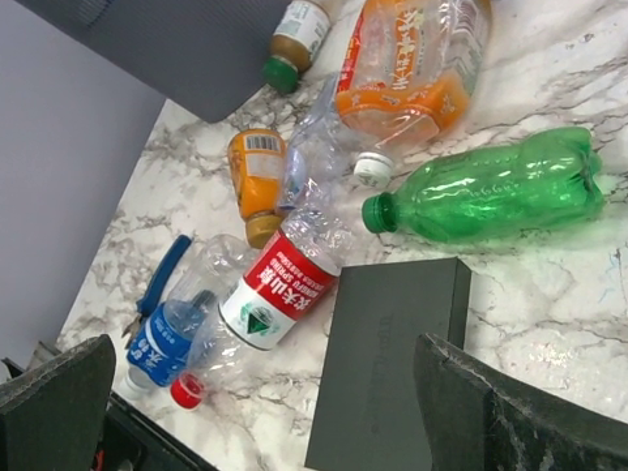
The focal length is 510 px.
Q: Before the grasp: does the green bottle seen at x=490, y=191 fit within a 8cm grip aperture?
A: yes
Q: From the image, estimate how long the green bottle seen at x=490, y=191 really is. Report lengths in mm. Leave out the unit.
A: 160
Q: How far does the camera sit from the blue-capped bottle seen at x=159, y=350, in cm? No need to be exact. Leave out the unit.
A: 50
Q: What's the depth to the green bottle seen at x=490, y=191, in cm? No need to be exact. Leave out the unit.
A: 32
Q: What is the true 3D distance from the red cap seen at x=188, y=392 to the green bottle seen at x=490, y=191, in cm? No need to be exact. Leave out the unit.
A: 31
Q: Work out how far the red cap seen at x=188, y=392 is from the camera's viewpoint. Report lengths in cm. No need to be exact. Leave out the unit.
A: 47
